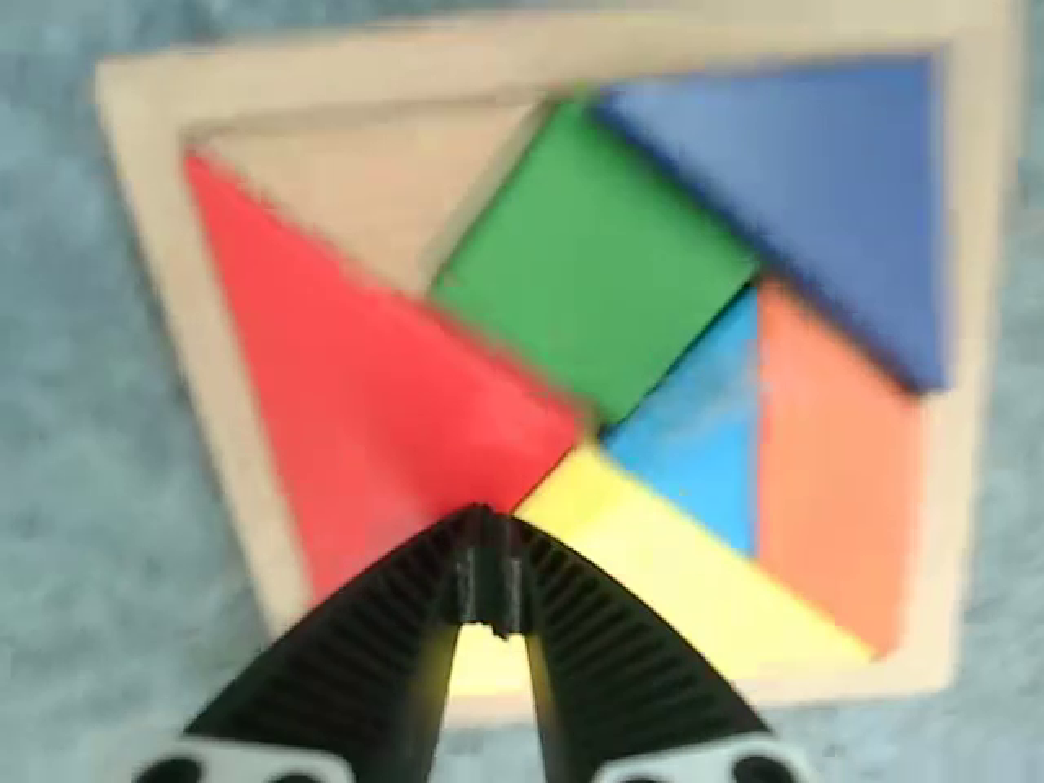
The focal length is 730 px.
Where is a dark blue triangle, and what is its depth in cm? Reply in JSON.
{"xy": [816, 172], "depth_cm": 9.9}
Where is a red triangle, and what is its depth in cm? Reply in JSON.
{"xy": [367, 408], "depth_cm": 11.3}
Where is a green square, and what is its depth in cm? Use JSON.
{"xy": [596, 302], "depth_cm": 10.8}
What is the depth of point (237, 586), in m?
0.138
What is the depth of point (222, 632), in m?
0.142
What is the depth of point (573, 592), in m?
0.103
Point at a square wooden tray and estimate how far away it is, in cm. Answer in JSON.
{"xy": [522, 41], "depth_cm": 9.9}
